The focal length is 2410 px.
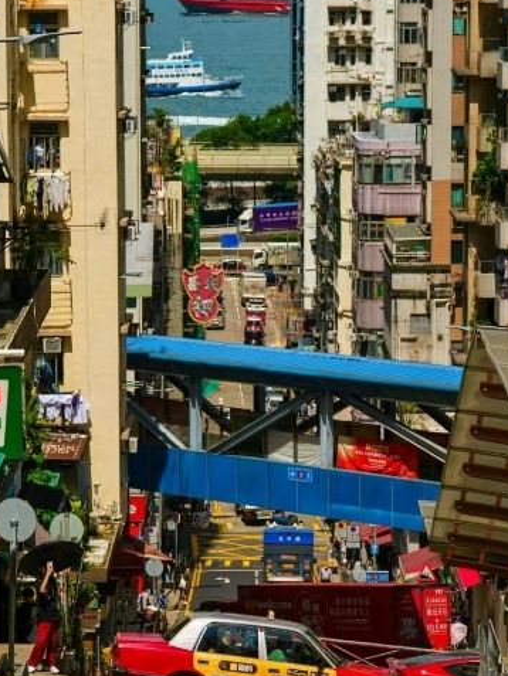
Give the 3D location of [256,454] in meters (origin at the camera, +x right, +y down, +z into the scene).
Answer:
(0.05, 2.70, 55.97)

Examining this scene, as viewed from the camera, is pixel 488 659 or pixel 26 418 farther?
pixel 26 418

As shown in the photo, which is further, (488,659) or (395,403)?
(395,403)

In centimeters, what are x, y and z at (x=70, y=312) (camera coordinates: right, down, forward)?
(-385, -54, 5045)

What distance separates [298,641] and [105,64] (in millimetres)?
24274

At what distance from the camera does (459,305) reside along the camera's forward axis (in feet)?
236

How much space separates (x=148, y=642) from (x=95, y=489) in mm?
22466

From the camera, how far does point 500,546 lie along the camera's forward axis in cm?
1819

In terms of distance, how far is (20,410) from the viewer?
23.6m

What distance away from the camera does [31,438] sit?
38.8 meters

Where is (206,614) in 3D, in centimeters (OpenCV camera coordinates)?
(-55, 323, 2804)

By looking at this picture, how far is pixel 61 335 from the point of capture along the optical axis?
5066 cm

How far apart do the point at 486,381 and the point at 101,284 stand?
36.4 m

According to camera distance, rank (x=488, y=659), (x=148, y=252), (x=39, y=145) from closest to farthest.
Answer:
(x=488, y=659) < (x=39, y=145) < (x=148, y=252)

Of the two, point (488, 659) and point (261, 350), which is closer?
point (488, 659)

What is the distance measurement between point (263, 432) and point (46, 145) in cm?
941

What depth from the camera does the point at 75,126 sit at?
50.0 meters

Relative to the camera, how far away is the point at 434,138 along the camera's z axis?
7697cm

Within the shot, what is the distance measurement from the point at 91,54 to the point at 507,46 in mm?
15329

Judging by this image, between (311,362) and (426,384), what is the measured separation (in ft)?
10.9

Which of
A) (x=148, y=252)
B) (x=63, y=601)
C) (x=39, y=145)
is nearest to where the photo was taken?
(x=63, y=601)

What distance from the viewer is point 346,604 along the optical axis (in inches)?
1769

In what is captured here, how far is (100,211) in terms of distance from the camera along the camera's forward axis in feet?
166
